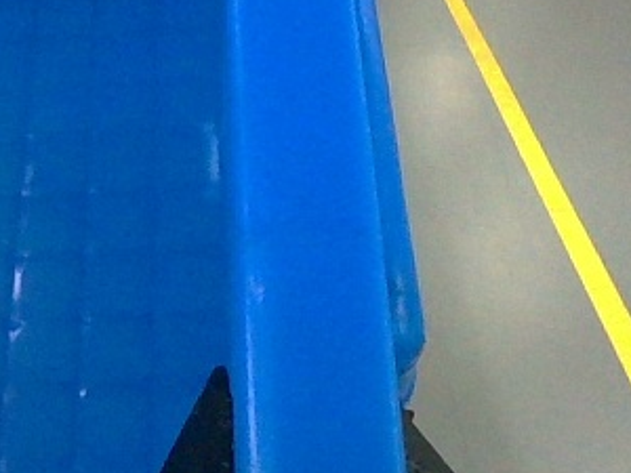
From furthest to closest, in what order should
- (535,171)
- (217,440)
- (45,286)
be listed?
(535,171), (45,286), (217,440)

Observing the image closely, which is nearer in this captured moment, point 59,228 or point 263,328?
point 263,328

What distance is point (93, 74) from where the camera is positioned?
279mm

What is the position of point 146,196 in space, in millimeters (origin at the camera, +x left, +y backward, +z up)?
(54, -264, 13)

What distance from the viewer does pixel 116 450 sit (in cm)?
23.2

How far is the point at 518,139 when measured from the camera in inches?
80.76

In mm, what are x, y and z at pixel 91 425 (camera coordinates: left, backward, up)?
(63, -233, -53)

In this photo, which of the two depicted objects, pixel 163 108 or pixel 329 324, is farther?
pixel 163 108

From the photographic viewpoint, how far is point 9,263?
0.828 feet

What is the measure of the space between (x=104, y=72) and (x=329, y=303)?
21.7 cm

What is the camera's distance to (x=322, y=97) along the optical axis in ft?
0.313

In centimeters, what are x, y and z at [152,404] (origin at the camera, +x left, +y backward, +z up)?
(4.6, -23.7, -4.7)

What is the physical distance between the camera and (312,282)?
0.086 meters

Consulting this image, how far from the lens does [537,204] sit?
1.875m

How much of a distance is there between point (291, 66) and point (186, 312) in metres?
0.164

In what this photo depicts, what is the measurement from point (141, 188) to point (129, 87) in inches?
1.51

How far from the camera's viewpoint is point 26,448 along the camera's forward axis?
22.9cm

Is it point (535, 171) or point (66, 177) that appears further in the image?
point (535, 171)

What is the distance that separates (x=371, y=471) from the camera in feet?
0.258

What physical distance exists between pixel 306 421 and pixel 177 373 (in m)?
0.169

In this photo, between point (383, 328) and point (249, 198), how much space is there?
0.063 feet

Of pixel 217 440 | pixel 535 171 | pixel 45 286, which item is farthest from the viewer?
pixel 535 171

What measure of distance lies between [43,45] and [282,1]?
20.6cm
